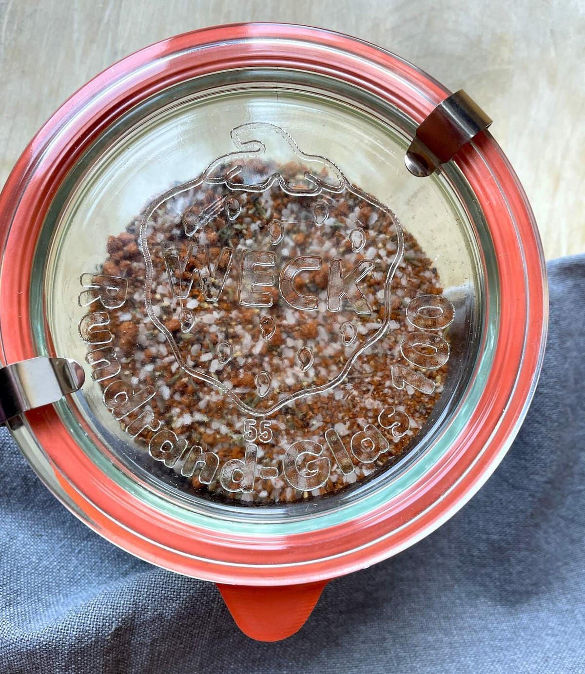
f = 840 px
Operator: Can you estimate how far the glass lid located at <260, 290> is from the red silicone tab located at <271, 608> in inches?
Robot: 2.5
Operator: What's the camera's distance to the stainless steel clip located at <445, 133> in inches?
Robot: 6.4
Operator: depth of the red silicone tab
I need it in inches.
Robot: 6.6
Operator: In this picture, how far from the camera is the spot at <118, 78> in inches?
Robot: 6.5
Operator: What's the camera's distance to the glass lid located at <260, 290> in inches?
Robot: 6.8
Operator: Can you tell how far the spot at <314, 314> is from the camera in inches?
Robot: 6.8
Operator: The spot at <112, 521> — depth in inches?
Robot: 6.5
